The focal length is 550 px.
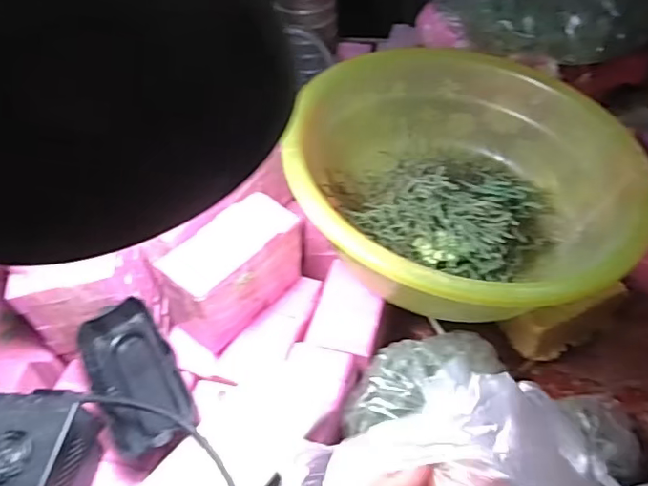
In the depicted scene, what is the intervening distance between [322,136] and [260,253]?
0.452 feet

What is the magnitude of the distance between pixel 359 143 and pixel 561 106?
0.175 meters

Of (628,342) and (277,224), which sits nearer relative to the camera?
(277,224)

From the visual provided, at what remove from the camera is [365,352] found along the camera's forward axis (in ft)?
1.273

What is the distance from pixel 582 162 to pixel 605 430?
0.712 ft

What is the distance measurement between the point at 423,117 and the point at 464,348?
0.227 metres

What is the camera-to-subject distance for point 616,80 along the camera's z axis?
532 millimetres

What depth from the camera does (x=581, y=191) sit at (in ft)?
1.494

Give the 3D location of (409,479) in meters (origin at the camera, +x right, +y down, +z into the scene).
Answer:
(0.033, 0.089, 0.207)

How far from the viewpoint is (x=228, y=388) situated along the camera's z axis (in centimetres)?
36.4

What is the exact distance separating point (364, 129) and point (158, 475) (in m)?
0.325

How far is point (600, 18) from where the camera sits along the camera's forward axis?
481 mm

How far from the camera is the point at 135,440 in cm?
34.1

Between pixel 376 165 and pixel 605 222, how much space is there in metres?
0.202

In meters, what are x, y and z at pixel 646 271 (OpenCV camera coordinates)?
(0.288, 0.025, 0.484)

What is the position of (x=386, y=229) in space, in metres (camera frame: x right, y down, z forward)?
(0.049, -0.010, 0.421)

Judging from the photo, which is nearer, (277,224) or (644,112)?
(277,224)

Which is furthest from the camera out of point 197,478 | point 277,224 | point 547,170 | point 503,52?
point 503,52

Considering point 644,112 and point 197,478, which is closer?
point 197,478

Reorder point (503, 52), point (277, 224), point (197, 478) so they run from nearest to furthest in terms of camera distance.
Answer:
point (197, 478) < point (277, 224) < point (503, 52)

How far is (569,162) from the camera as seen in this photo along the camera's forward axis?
0.465 metres

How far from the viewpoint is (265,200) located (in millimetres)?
393

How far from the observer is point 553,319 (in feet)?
1.358
